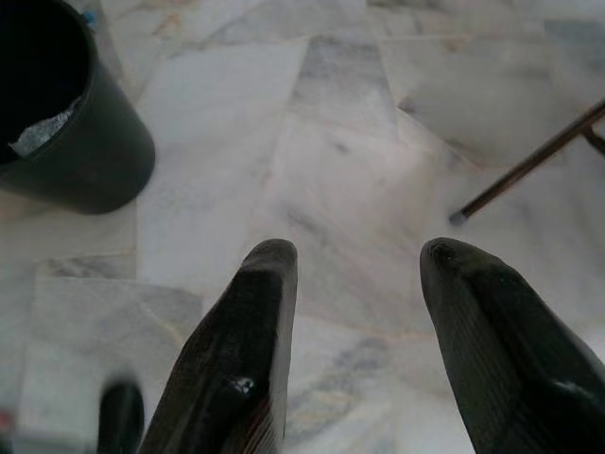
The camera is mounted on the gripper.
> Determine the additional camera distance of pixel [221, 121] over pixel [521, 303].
roughly 27.9 inches
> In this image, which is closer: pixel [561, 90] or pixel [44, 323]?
pixel [44, 323]
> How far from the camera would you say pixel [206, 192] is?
roughly 29.0 inches
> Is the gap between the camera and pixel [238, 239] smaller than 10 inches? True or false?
false
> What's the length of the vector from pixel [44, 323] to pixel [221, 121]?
roughly 19.7 inches
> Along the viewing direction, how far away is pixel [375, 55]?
roughly 31.6 inches
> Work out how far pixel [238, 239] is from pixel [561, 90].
roughly 30.4 inches
